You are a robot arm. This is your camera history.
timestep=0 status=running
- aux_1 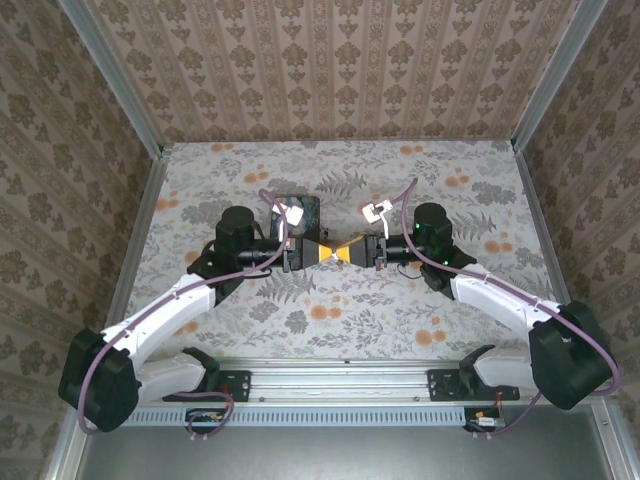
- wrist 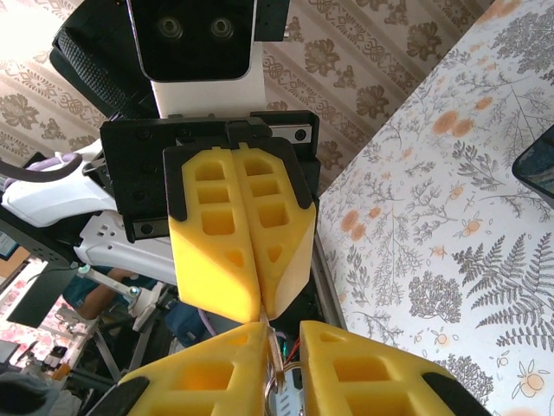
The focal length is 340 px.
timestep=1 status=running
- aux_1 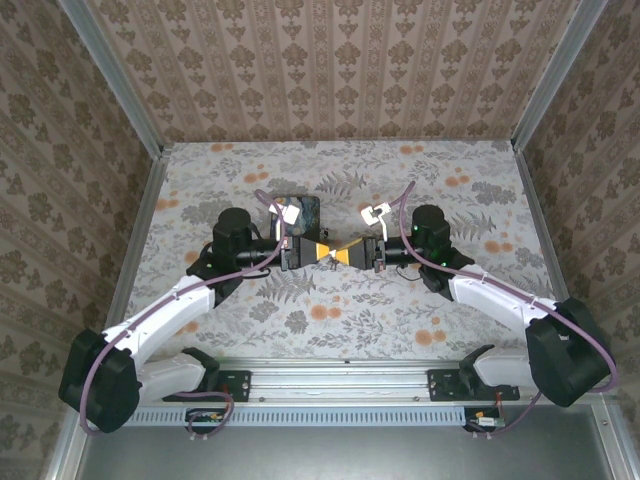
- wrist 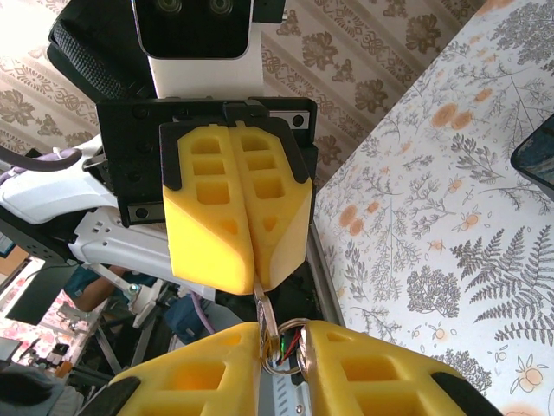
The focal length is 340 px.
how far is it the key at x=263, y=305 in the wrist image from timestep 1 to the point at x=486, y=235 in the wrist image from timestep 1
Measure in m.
0.310 metres.

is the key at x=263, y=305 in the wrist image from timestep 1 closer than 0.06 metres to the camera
No.

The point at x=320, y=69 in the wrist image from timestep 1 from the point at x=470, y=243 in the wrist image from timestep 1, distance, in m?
0.447 metres.

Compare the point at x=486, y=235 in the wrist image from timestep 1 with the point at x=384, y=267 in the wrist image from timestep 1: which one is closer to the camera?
The point at x=486, y=235 in the wrist image from timestep 1.

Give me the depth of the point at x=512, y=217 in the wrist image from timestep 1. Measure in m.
0.313 metres.

